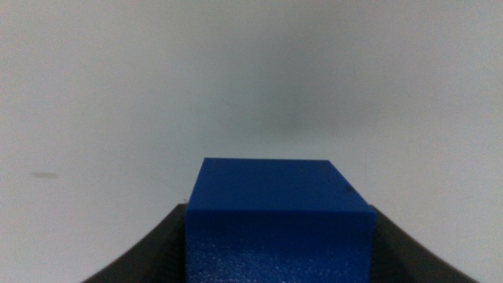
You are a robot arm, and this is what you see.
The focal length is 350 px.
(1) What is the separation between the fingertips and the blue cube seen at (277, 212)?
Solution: Distance from the claw tips to the blue cube seen at (277, 212) is estimated at 14 mm.
